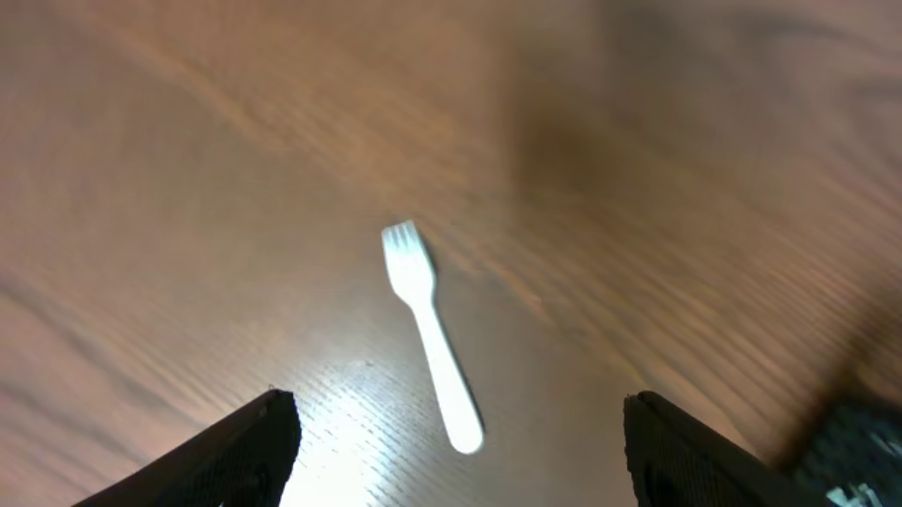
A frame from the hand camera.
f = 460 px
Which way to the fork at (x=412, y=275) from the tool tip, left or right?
left
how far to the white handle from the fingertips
23.0 cm
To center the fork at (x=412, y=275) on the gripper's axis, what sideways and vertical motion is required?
left 2.9 cm, then down 8.2 cm
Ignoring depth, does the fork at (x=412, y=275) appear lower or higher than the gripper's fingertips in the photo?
higher
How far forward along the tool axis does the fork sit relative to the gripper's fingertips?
21.0 cm
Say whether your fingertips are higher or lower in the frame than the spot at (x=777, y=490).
higher
